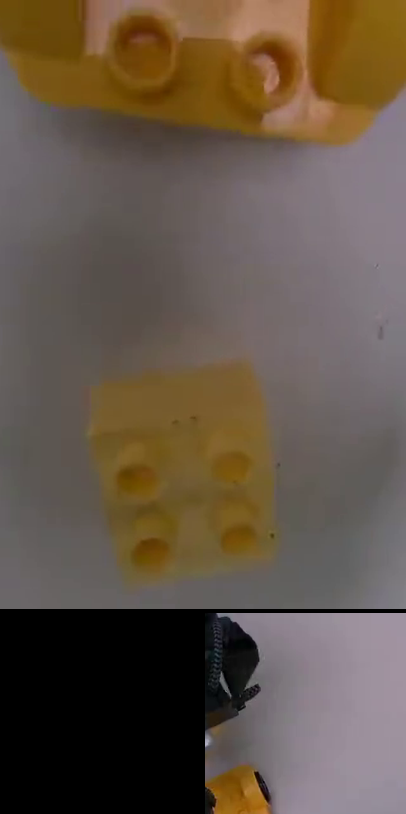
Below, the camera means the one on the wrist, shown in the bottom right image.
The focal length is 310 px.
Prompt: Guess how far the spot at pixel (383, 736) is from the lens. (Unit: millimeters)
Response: 291

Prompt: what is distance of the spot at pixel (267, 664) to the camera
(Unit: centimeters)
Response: 34.9

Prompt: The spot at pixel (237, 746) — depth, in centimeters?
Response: 30.5

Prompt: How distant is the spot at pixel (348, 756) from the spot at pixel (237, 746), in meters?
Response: 0.104

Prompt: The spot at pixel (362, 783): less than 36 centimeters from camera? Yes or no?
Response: Yes

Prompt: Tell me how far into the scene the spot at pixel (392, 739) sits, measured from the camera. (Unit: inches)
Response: 11.4

